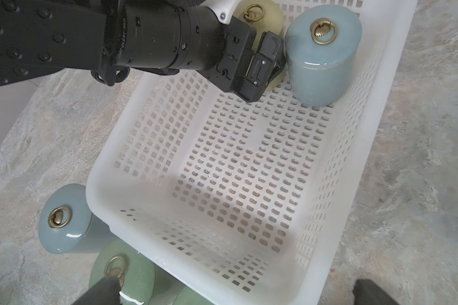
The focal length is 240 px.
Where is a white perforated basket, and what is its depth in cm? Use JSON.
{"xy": [402, 33], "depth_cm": 23.1}
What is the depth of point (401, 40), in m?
0.23
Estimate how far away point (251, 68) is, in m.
0.27
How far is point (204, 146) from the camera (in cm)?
38.0
